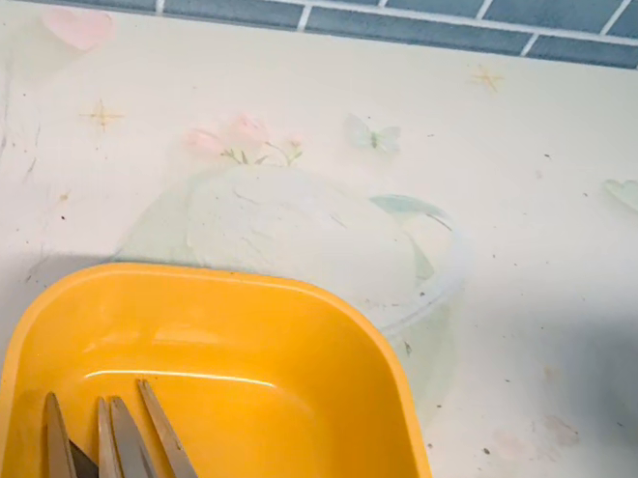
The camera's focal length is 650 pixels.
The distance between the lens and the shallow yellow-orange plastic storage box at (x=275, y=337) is 0.316 m.
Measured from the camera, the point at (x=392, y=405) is 0.288 m away.
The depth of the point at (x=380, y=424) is 0.293 m.
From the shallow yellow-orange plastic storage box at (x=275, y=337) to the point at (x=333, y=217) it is 0.128 m.
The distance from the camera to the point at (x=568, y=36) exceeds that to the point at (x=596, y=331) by 0.224 m.
